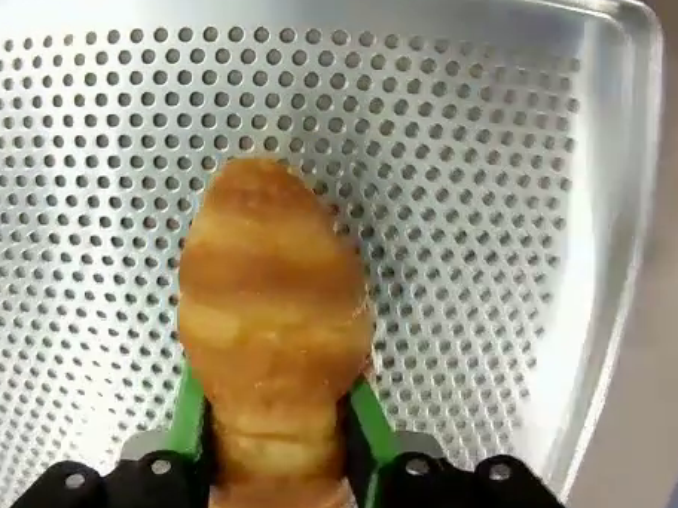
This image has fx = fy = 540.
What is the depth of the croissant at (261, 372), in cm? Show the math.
Real size: about 4.0 cm
Endpoints: (195, 372), (360, 372)
Apparent size = 360 - 195 = 165 px
Depth = focal length * real size / apparent size = 540 * 4.0 / 165 = 13.1 cm
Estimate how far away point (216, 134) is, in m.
0.171
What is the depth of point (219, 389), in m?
0.122
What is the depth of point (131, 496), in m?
0.094
